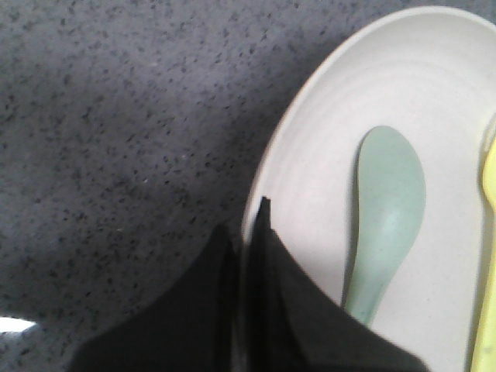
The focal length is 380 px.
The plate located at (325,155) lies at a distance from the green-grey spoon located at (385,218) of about 5 cm.
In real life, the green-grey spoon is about 9 cm long.
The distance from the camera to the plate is 17 cm.
